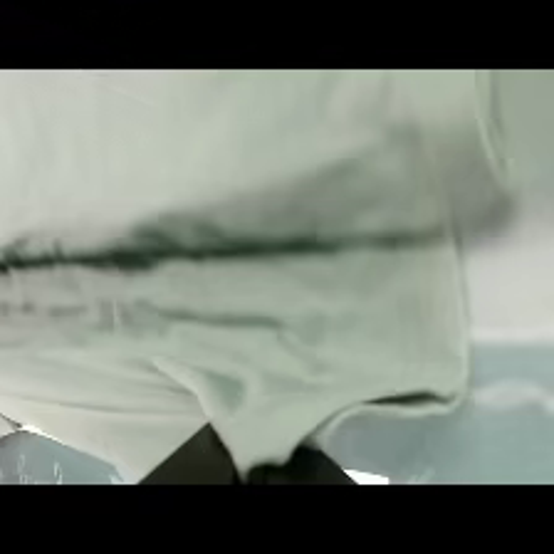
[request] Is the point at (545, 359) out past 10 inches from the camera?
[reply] Nope
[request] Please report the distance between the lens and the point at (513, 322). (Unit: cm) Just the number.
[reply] 20.0
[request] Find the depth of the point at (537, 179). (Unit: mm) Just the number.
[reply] 177
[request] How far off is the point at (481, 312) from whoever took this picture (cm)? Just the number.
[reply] 20.7
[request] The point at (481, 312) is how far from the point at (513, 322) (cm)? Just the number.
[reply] 1.1
